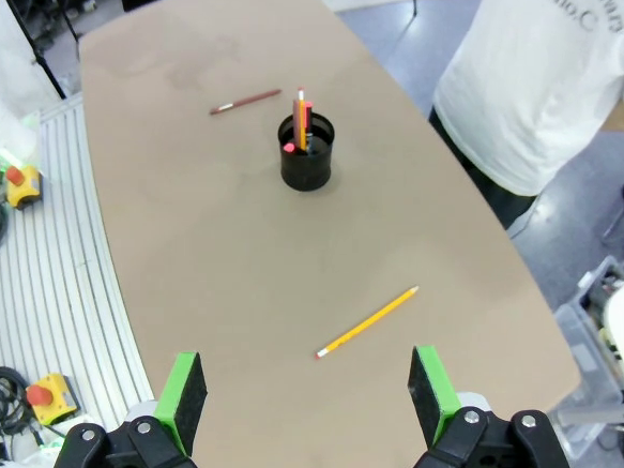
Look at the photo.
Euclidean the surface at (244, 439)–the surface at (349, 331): 20.9 cm
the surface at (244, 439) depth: 46.9 cm
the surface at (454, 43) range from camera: 217.5 cm
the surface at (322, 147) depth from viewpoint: 58.7 cm
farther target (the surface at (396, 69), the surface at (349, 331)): The surface at (396, 69)
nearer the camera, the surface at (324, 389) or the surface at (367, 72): The surface at (324, 389)
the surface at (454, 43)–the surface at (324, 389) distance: 237.3 cm
